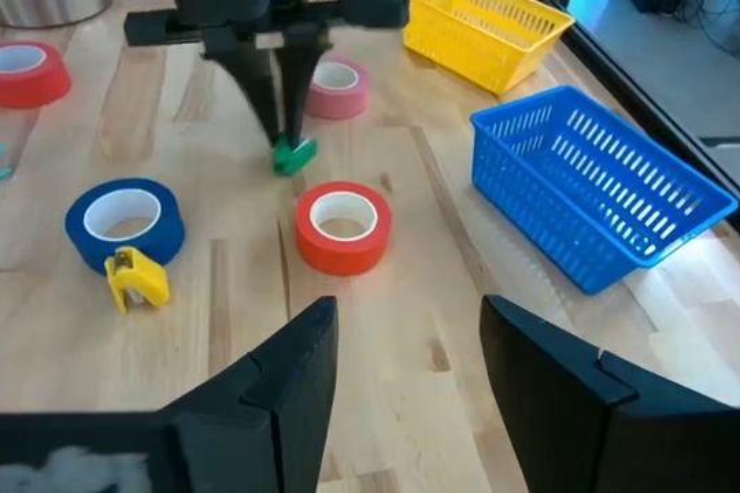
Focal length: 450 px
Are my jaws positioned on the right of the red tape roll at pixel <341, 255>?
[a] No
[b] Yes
b
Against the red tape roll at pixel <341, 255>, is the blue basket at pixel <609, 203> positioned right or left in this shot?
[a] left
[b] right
b
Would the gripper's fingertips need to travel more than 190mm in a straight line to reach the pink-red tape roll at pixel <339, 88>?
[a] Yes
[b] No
a
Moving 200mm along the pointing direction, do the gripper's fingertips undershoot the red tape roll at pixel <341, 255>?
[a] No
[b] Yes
a
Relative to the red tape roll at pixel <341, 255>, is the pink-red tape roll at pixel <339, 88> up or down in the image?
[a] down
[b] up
b
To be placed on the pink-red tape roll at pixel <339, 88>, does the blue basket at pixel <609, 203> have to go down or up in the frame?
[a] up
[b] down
a
